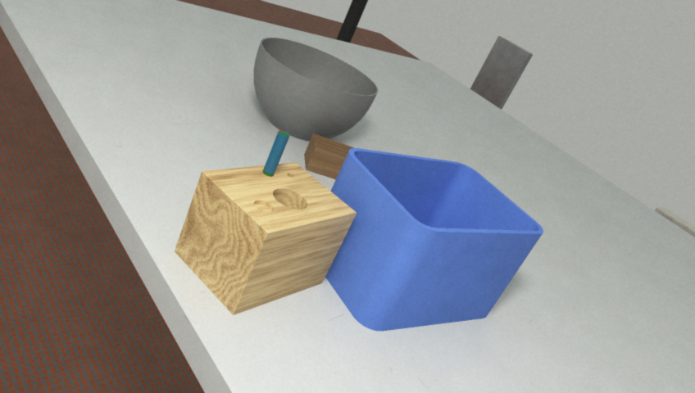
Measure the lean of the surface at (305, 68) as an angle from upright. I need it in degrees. 11 deg
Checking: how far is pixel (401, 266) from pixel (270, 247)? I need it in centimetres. 11 centimetres
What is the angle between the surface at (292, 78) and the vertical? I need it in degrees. 1 deg
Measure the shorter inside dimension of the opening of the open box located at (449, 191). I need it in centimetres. 11 centimetres
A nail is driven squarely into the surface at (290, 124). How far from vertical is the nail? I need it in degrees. 52 deg
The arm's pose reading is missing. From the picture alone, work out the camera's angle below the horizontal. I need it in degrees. 25 deg
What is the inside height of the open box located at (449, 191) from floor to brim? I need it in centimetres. 10 centimetres
